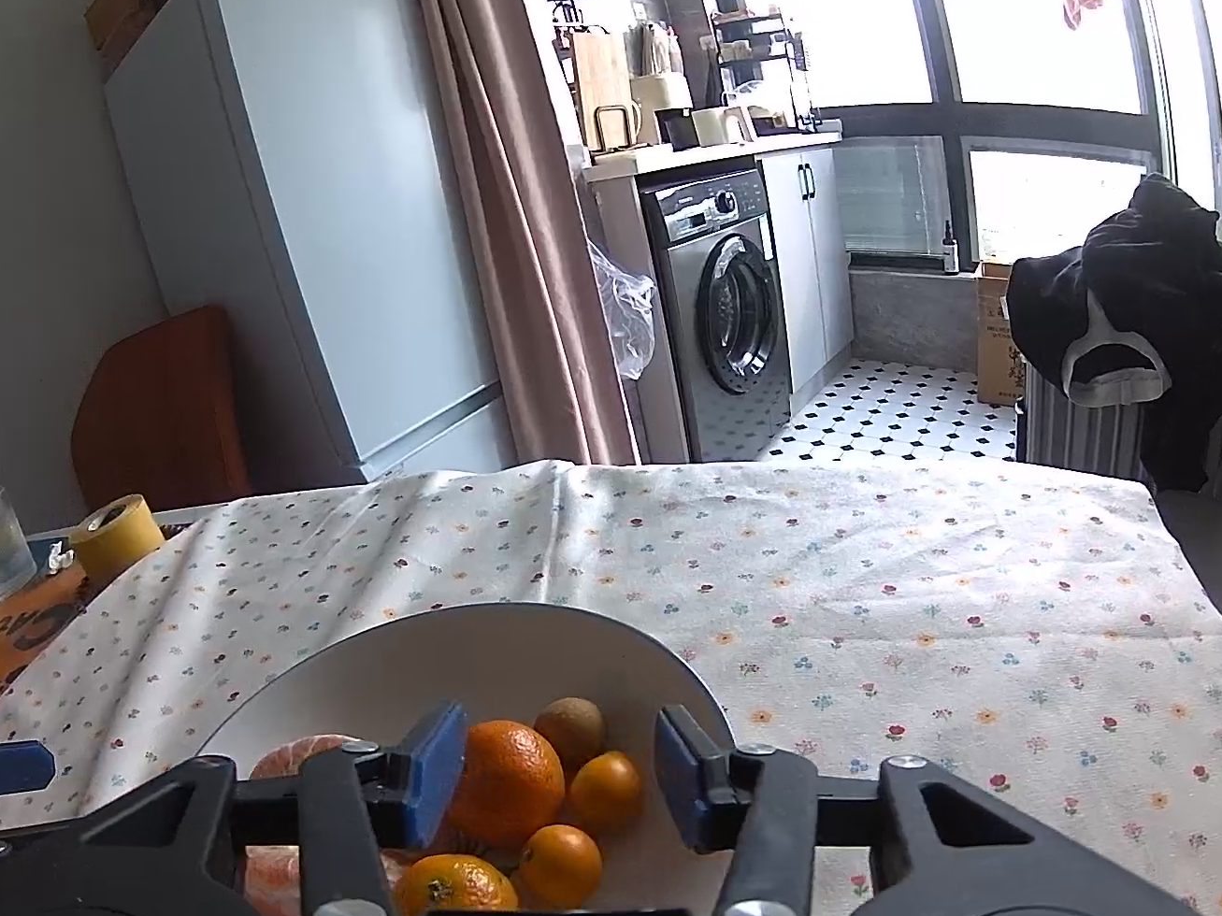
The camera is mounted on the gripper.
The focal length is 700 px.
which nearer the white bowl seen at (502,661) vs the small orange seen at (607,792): the small orange
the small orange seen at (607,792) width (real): 2.4 centimeters
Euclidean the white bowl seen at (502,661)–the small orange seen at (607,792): 8.2 centimeters
